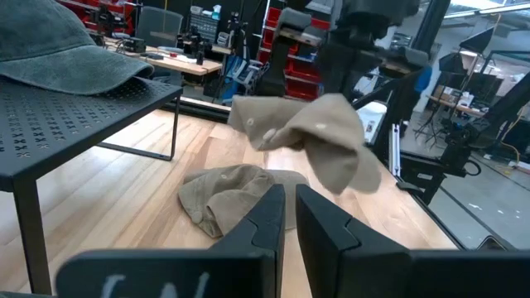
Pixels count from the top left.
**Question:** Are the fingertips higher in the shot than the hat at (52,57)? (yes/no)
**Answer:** No

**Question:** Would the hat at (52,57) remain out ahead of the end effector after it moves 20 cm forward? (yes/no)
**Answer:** Yes

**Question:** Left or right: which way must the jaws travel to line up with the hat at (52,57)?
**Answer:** Left

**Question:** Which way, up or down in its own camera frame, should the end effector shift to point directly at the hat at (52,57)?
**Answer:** Up

